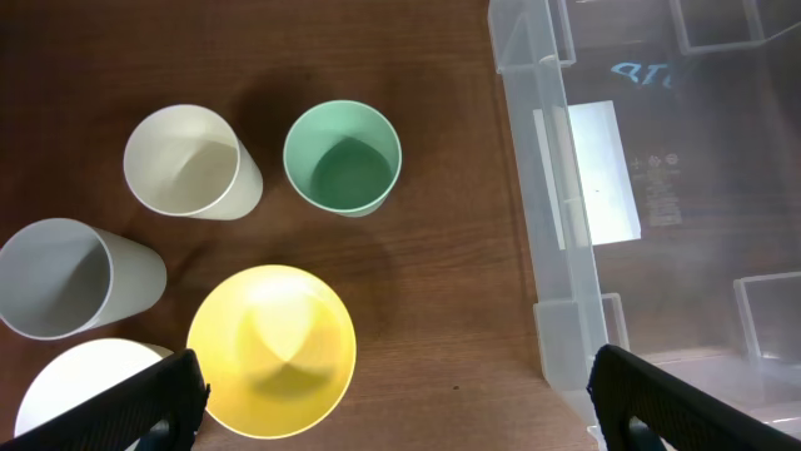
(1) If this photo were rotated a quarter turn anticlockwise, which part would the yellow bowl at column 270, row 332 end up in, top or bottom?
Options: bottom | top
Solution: bottom
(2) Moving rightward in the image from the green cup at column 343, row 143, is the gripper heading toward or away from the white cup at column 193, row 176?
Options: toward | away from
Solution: away from
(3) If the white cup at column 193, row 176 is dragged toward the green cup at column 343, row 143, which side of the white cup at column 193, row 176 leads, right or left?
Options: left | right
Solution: right
